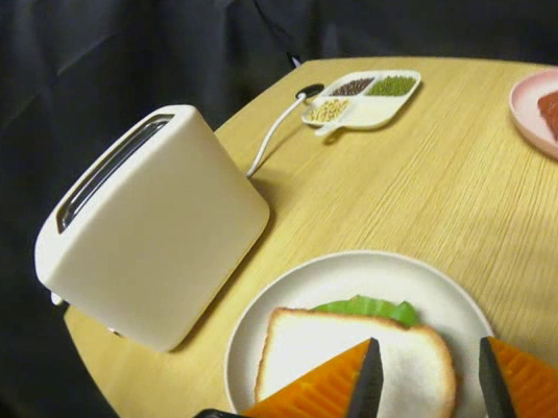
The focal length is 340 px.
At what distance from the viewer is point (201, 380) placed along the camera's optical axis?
29.3 cm

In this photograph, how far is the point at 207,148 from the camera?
0.981 feet

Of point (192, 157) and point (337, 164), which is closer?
point (192, 157)

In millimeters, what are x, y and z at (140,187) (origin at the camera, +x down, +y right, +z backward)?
(-18, -114, -257)

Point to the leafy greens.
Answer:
[367, 308]

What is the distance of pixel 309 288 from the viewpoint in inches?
10.98

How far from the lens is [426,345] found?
6.67 inches

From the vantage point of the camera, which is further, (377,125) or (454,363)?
(377,125)

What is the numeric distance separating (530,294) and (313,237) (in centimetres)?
21.4

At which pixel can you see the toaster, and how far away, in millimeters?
(152,224), 274 millimeters

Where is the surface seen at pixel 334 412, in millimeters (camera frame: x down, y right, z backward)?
(72, 10, -90)

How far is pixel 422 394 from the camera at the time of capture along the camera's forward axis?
15.2 cm

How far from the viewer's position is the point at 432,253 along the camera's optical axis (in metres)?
0.262

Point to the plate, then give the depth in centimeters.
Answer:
(439, 301), 21.5 centimeters

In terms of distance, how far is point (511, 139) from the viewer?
0.980ft

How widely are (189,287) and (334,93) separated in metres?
0.401

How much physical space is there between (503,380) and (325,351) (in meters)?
0.127

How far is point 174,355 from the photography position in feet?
1.086

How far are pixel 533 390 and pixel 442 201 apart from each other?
246 mm

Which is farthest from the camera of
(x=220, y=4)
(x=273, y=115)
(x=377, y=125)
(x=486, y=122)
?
(x=220, y=4)
